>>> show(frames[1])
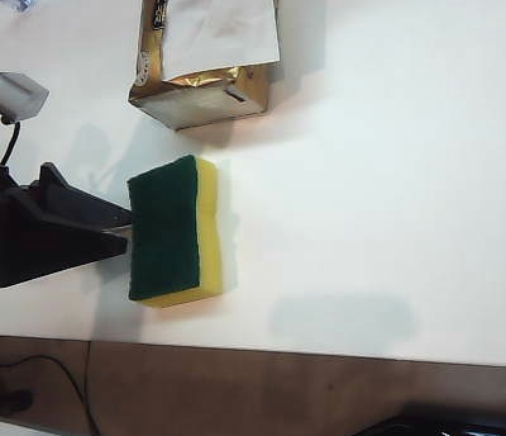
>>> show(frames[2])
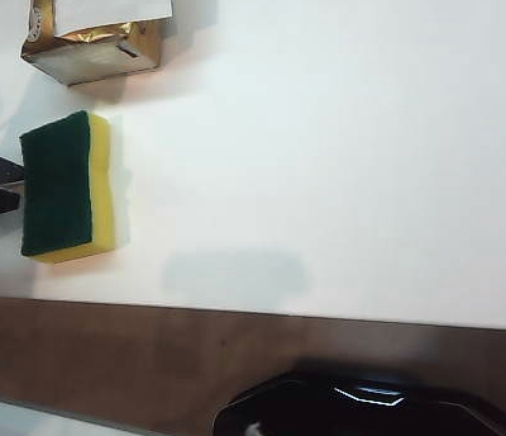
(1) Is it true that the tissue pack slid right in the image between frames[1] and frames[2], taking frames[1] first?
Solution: No.
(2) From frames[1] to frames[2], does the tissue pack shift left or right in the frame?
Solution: Left.
